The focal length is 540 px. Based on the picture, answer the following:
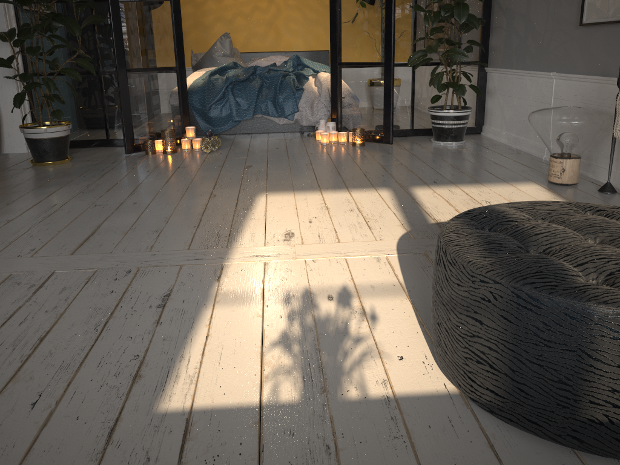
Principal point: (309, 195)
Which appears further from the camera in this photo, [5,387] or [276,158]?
[276,158]

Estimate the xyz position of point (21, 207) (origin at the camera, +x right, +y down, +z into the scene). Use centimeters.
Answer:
(-156, 6, 289)

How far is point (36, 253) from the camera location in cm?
221

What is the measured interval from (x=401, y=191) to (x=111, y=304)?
1770 millimetres

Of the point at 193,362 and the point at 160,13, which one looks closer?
the point at 193,362

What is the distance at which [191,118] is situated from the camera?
5197mm

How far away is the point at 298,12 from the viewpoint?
706 centimetres

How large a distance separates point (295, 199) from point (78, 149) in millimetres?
2589

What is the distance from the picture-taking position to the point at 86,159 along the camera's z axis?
4184mm

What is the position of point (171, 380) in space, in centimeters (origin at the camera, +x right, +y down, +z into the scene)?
(-35, 46, 133)

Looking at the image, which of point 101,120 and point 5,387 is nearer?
point 5,387

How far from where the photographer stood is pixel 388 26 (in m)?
4.22

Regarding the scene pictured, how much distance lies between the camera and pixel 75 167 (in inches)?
154

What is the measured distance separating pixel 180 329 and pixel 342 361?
0.50 metres

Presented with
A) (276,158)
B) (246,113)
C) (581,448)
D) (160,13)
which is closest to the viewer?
(581,448)

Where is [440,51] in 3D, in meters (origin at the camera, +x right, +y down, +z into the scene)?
(1.15, -1.27, 4.71)

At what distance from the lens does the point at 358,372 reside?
1.34 m

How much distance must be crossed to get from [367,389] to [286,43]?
640 centimetres

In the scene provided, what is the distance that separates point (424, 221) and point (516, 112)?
7.23ft

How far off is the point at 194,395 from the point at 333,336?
43cm

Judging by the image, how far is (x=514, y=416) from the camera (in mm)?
1097

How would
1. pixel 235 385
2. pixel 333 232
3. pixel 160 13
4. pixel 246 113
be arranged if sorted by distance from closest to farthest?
pixel 235 385
pixel 333 232
pixel 160 13
pixel 246 113

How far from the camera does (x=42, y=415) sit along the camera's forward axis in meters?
1.21
